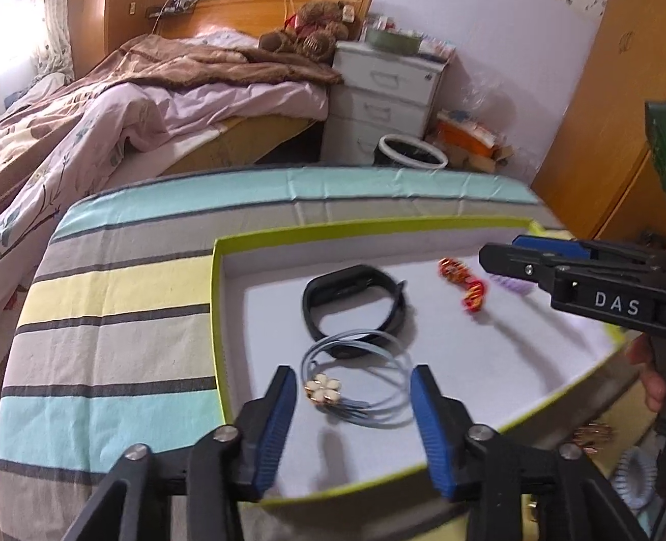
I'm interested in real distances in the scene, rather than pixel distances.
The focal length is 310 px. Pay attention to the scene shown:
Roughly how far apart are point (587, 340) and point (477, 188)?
221 mm

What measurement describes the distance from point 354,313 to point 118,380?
0.153 m

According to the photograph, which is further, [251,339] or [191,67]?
[191,67]

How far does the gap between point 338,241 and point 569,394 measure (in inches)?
8.02

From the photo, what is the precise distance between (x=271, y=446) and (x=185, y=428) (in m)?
0.084

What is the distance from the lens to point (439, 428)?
0.076m

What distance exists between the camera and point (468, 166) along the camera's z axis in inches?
49.26

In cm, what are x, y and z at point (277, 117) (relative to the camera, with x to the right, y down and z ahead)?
(-17.9, -47.6, 88.0)

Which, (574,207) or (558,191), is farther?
(558,191)

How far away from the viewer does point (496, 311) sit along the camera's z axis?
0.210 m

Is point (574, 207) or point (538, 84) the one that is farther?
point (538, 84)

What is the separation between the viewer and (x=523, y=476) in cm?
5.6

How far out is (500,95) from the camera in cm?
117.6

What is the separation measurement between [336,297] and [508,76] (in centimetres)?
153.9

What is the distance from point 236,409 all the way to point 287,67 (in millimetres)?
1096

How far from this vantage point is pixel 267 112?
810mm

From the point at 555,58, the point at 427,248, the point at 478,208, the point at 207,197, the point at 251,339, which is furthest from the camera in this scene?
the point at 555,58

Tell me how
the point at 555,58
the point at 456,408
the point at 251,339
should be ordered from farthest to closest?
the point at 555,58 > the point at 251,339 > the point at 456,408

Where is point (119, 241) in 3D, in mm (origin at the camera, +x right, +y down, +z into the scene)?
(-180, -28, 217)

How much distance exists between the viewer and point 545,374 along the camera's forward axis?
0.574 feet

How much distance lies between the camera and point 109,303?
0.579ft

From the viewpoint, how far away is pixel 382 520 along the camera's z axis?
0.366 ft

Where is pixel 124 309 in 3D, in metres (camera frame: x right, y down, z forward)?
(-0.141, 0.024, 0.175)
